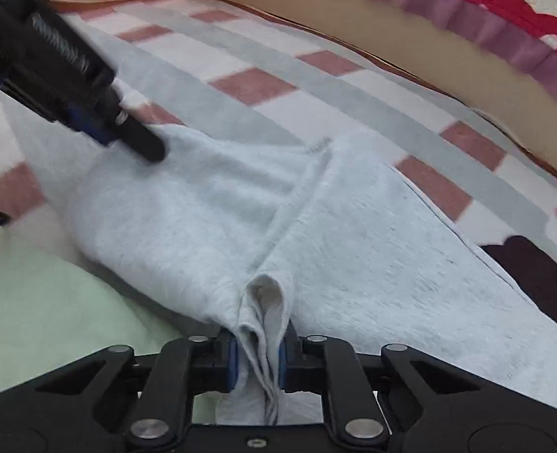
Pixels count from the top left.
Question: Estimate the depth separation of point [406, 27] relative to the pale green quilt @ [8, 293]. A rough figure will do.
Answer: 0.25 meters.

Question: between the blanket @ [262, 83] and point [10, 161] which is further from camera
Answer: The blanket @ [262, 83].

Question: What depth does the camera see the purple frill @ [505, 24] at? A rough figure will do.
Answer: 0.31 meters.

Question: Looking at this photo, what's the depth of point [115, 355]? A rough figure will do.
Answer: 0.08 meters.

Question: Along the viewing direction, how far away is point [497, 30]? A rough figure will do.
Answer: 0.32 meters.

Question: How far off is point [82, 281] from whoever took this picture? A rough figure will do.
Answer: 0.17 meters.

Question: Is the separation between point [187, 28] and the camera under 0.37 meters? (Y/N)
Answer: N.

